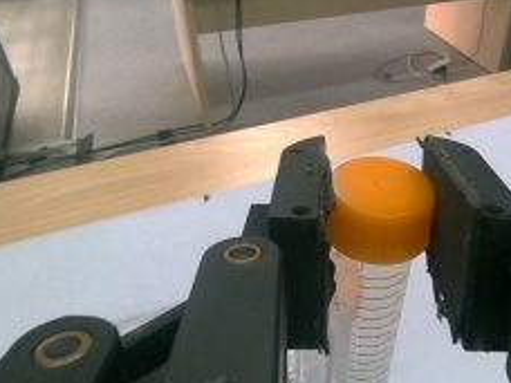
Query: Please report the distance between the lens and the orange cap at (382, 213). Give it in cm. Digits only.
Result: 9.2
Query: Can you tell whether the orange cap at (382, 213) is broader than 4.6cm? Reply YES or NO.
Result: NO
